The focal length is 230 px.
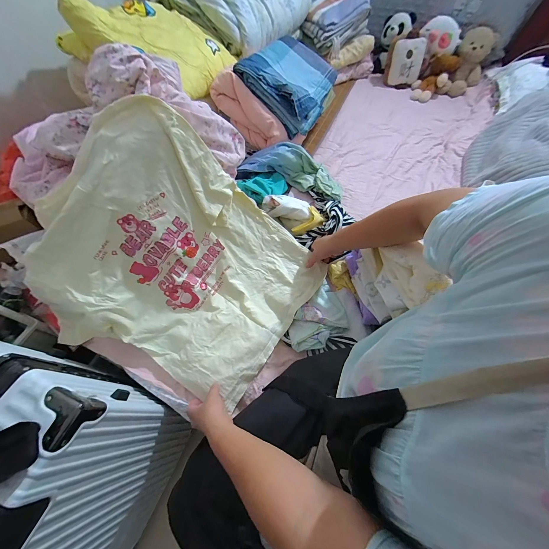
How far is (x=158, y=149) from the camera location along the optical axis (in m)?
0.47

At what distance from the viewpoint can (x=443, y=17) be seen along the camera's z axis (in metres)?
1.15

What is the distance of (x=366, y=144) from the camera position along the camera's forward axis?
3.335 ft

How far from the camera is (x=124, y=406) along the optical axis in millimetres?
411

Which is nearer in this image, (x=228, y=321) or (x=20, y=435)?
(x=20, y=435)

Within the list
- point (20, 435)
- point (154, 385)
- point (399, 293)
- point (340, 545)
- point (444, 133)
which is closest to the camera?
point (340, 545)

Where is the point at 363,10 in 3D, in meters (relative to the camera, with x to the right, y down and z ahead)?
(0.404, -1.200, 1.066)

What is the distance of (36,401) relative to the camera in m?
0.31

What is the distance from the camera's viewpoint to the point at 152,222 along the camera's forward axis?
505 mm

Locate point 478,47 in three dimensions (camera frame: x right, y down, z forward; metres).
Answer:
(1.001, -1.115, 1.149)

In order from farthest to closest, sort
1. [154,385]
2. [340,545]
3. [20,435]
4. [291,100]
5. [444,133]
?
[444,133] → [291,100] → [154,385] → [20,435] → [340,545]

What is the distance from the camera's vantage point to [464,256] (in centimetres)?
24.1

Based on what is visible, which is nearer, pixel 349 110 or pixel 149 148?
pixel 149 148

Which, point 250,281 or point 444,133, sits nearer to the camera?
point 250,281

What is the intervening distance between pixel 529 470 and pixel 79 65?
1.18 meters

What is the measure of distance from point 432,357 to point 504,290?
0.08 metres

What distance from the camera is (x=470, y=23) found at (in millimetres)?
1199

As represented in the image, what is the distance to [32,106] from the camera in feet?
2.54

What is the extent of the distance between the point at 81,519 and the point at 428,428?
56.7cm

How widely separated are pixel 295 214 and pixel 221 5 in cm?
75.1

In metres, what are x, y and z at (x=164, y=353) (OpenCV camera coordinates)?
(-0.269, 0.194, 0.571)

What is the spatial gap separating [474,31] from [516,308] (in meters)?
1.70

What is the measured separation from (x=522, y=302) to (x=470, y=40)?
1684mm
